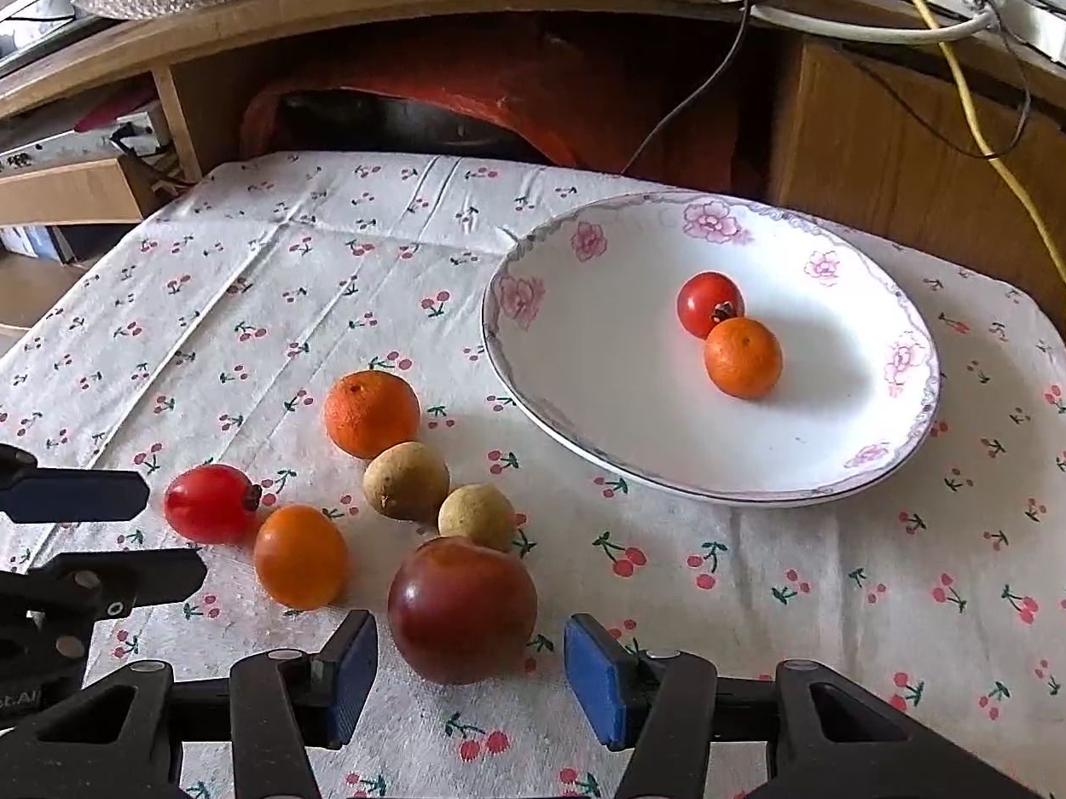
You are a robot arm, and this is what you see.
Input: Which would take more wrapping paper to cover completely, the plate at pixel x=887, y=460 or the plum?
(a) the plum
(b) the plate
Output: (b) the plate
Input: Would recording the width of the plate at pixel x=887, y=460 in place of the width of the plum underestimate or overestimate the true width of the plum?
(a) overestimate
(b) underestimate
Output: (a) overestimate
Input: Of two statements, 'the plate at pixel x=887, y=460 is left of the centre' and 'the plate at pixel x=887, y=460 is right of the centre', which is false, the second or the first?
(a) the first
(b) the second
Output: (a) the first
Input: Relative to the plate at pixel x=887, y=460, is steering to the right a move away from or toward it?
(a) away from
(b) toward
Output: (b) toward
